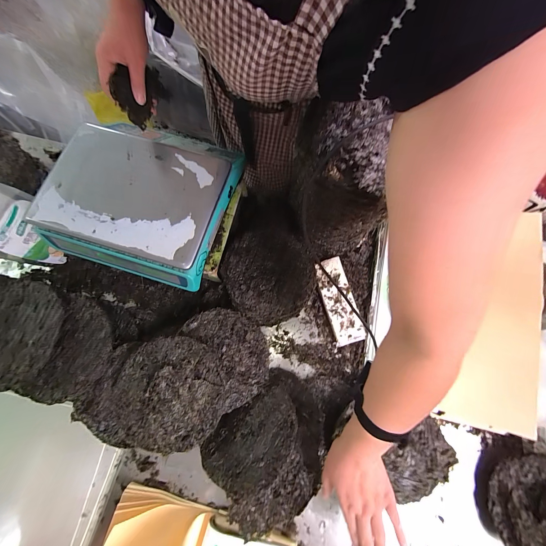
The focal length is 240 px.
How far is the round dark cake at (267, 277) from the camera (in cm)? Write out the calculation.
Edge pixels: (269, 230), (269, 326)
Real size ≈ 20.8 cm
Size in the image = 326 - 230 = 96 px
Depth = focal length × real size / size in the image = 240 × 20.8 / 96 = 52.0 cm
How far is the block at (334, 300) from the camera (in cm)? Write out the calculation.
Edge pixels: (325, 260), (352, 343)
Real size ≈ 21.3 cm
Size in the image = √((352 - 325)² + (343 - 260)²) = 87 px
Depth = focal length × real size / size in the image = 240 × 21.3 / 87 = 58.8 cm
